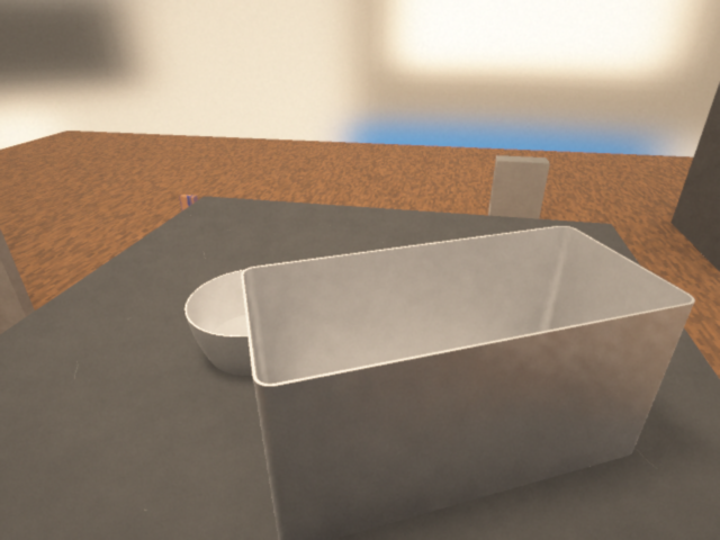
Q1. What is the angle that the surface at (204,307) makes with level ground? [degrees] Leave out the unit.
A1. 79

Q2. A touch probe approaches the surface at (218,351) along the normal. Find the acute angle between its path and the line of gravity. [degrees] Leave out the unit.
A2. 79

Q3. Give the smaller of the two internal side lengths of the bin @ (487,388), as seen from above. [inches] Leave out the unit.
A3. 6.7

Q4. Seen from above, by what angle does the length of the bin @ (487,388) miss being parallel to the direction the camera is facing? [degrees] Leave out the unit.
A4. 74

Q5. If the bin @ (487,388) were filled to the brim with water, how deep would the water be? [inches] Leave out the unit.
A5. 7.3

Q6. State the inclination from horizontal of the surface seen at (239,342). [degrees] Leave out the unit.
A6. 86

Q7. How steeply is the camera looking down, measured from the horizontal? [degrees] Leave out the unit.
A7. 29

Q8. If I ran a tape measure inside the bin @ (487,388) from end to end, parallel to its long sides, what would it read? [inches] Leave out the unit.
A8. 14.7

